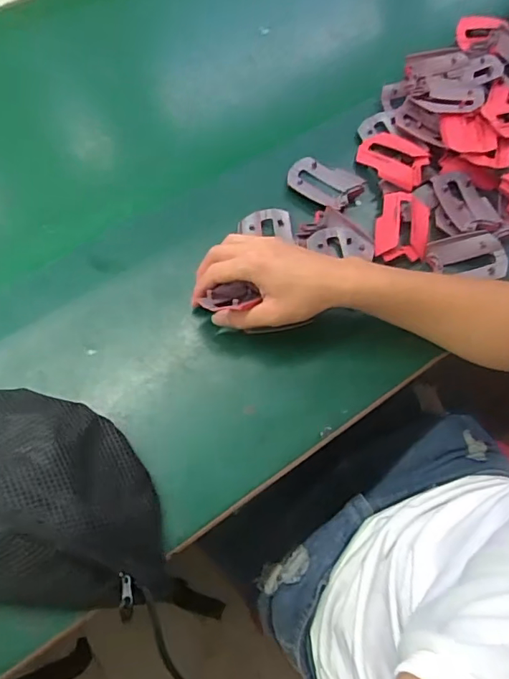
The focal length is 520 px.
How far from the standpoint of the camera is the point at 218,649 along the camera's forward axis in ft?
3.300

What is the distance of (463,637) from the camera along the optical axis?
0.200m

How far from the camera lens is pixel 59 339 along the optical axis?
493mm

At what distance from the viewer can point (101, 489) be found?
0.404 m

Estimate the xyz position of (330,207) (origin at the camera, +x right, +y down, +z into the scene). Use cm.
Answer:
(8.0, -13.9, 54.9)

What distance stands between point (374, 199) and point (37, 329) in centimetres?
37.8

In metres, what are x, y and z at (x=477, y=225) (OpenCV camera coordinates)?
(0.237, -0.121, 0.556)

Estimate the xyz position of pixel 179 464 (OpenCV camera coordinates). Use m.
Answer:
(-0.067, 0.111, 0.464)

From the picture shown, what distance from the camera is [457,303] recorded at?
461 millimetres

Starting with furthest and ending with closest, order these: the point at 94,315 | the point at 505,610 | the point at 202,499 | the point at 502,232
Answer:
the point at 502,232 → the point at 94,315 → the point at 202,499 → the point at 505,610

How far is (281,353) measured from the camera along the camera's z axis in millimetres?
505

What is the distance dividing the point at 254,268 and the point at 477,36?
1.559 feet

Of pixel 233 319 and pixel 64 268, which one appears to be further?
pixel 64 268

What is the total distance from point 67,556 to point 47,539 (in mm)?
18

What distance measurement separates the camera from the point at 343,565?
0.509 meters

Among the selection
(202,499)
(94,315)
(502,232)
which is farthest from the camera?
(502,232)

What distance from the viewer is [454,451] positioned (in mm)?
583

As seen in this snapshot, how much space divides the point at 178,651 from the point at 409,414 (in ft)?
2.356

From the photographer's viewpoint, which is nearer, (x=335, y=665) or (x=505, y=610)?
(x=505, y=610)

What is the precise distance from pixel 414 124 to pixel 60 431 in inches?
19.77

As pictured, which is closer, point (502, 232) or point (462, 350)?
point (462, 350)

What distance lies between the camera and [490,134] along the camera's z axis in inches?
22.01

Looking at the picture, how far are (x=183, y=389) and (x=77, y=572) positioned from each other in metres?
0.176
